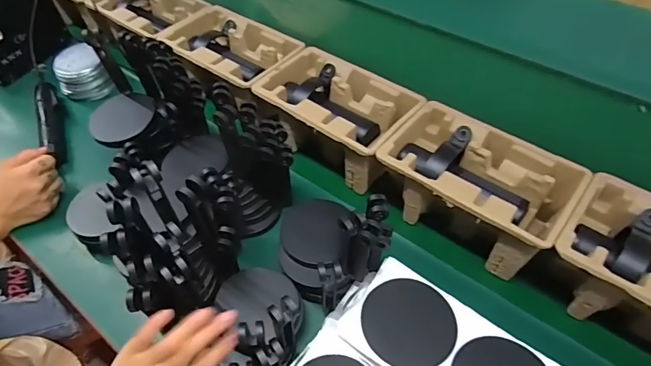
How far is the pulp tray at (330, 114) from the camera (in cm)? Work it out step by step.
Edge pixels: (251, 89), (383, 169)
True span: about 24.2 cm
Span in the image = sqrt((383 - 251)^2 + (169 - 89)^2) = 154 px
Focal length: about 420 px
Distance from the camera = focal length * true span / span in the image = 420 * 24.2 / 154 = 66.0 cm
